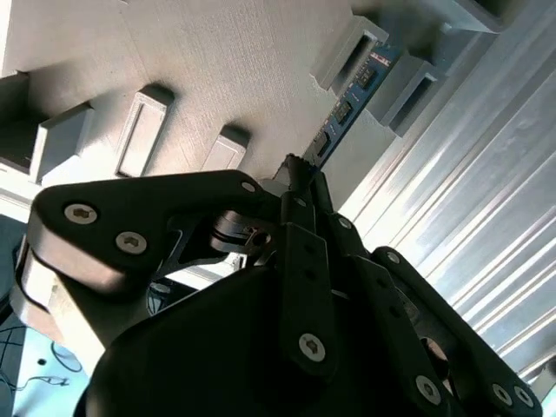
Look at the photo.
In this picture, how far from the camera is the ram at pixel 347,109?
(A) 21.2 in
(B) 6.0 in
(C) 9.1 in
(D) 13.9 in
B
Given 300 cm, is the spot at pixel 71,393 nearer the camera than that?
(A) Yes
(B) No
A
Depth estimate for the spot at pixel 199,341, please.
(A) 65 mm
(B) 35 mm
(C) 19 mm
A
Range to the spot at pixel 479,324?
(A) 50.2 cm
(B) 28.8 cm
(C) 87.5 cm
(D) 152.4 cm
B
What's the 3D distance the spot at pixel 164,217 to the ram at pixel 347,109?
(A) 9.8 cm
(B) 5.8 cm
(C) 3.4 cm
A
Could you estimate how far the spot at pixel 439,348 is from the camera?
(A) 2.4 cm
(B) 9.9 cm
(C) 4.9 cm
B
